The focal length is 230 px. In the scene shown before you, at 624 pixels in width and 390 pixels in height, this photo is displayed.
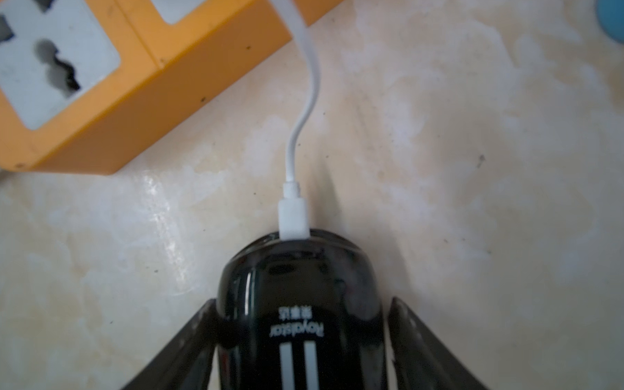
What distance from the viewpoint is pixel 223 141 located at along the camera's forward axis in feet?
0.312

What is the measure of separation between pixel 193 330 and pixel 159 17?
0.301ft

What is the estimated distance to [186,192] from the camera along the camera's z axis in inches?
3.77

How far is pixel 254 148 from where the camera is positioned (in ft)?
0.314

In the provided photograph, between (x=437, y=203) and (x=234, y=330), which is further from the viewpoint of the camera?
(x=437, y=203)

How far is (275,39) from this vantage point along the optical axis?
0.087 m

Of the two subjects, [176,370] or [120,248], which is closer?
[176,370]

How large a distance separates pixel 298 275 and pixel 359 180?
0.146 ft

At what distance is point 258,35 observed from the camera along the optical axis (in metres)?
0.079

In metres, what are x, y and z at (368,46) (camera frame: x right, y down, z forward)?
(0.023, -0.058, 0.094)

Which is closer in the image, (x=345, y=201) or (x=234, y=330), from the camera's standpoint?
(x=234, y=330)

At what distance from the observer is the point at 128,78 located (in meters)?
0.065

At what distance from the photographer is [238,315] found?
0.075 metres

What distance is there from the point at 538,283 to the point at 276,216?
11.3cm

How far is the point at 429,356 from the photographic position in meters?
0.073

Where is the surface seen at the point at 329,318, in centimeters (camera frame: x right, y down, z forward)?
(0.5, 3.5, 7.3)

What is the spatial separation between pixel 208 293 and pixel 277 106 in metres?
0.079
